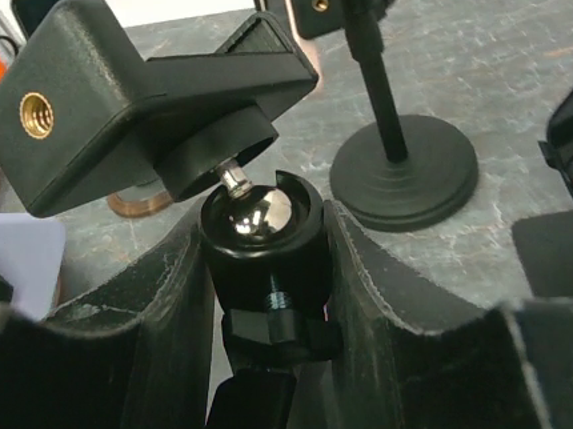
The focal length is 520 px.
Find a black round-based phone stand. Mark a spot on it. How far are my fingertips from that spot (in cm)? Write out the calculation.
Where the fingertips would meet: at (272, 211), depth ≈ 14.9 cm
Black round-based phone stand: at (412, 193), depth ≈ 37.2 cm
Ahead = object depth − fingertip depth = 37.2 − 14.9 = 22.3 cm
Right of the fingertips ≈ 9.7 cm
Down from the fingertips ≈ 1.9 cm
Straight-line distance = √(ahead² + right² + down²) = √(22.3² + 9.7² + 1.9²) = 24.4 cm
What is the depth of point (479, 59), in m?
0.481
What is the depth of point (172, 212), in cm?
46.3
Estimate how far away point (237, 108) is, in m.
0.107
